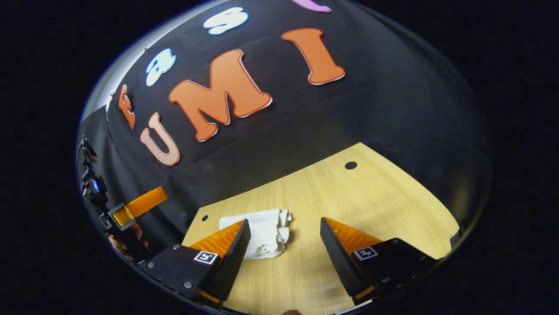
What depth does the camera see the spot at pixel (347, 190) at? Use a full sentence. Relative to the camera, the spot at pixel (347, 190) sits at a depth of 0.431 m.
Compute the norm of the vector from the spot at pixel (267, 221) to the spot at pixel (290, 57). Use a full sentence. Taking depth into account, the spot at pixel (267, 221) and the spot at pixel (290, 57) are 0.645 m apart.
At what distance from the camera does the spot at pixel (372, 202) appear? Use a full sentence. The z-distance from the camera to the spot at pixel (372, 202) is 0.331 m.
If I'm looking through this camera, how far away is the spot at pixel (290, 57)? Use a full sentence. The spot at pixel (290, 57) is at a depth of 0.373 m.
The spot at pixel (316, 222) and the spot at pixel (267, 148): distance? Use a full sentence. The Euclidean distance from the spot at pixel (316, 222) to the spot at pixel (267, 148) measures 0.391 m.
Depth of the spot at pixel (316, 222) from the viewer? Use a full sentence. The camera sees the spot at pixel (316, 222) at a depth of 0.378 m.
